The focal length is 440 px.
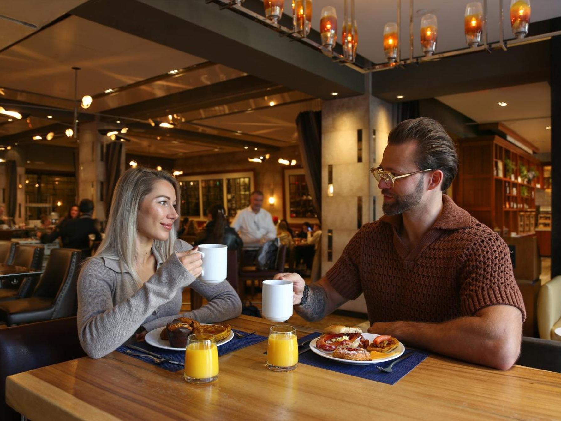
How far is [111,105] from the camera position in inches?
308

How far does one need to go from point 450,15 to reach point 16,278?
4.39 meters

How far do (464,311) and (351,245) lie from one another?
636mm

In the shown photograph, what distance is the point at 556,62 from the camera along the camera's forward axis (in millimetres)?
4359

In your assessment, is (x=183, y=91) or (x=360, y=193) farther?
(x=183, y=91)

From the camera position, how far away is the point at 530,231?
42.5ft

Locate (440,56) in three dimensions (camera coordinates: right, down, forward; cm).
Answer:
(113, -109, 314)

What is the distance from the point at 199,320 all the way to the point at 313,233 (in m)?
7.67

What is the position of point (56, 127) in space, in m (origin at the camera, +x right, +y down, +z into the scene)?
(-4.89, -1.80, 9.54)

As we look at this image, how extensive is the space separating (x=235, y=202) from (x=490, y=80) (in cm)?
1017

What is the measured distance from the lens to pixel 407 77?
5514mm

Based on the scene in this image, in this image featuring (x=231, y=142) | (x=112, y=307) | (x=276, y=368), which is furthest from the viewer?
(x=231, y=142)

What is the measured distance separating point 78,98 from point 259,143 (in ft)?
18.2

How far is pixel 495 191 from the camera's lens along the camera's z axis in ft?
31.2

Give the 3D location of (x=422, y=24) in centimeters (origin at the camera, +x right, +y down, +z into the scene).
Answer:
(98, -128, 305)

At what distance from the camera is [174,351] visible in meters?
1.41

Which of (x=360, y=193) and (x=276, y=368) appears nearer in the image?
(x=276, y=368)

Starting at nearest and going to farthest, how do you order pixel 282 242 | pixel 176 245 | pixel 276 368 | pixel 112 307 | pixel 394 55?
pixel 276 368 → pixel 112 307 → pixel 176 245 → pixel 394 55 → pixel 282 242

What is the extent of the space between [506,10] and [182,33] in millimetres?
2948

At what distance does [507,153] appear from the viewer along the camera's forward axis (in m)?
10.3

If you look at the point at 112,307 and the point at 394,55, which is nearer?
the point at 112,307

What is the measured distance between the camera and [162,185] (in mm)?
1884

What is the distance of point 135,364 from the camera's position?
131 cm
